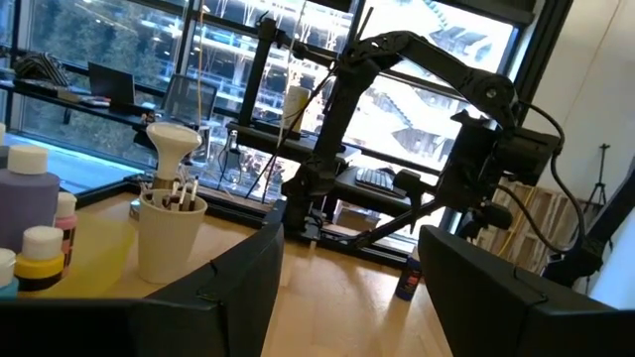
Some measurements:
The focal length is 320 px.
Once the photo is flipped top to bottom, which side of the frame holds the yellow tray at (x=104, y=237), right or left? left
Would the blue bottle at (x=7, y=256) need a longer hook than the cup at (x=169, y=227) to pull it in to the camera? no
Suppose a detector swapped the horizontal pixel positions of the cup at (x=169, y=227) and the blue bottle at (x=7, y=256), with x growing rightward. Would the x-value it gives the blue bottle at (x=7, y=256) be too large or too small? too large
Which way would a fan aimed from the cup at (x=169, y=227) at the blue bottle at (x=7, y=256) push the air, right or left as seen by the camera? left
First claim: the blue bottle at (x=7, y=256) is nearer the camera than the cup at (x=169, y=227). Second claim: the cup at (x=169, y=227) is nearer the camera than the blue bottle at (x=7, y=256). Which is false, the second claim or the first claim? the second claim
Pushing it toward the image centre, which direction does the yellow tray at (x=104, y=237) go: left or right? right
